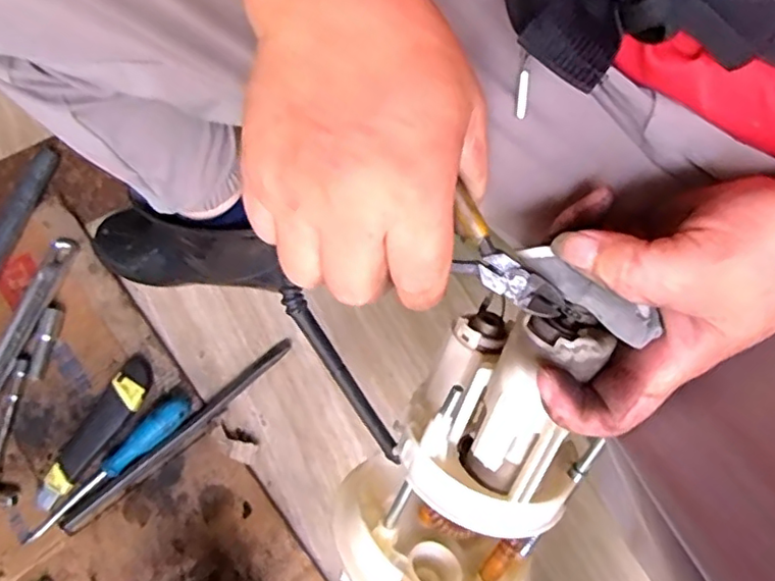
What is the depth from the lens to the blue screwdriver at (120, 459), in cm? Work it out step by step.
Edge pixels: (25, 543), (188, 397)
Actual size across the view ≈ 21.9 cm
Size in pixels = √((188 - 25)² + (543 - 397)²) = 219 px
Focal length ≈ 620 px
Distance = focal length × actual size / size in pixels = 620 × 21.9 / 219 = 62.0 cm
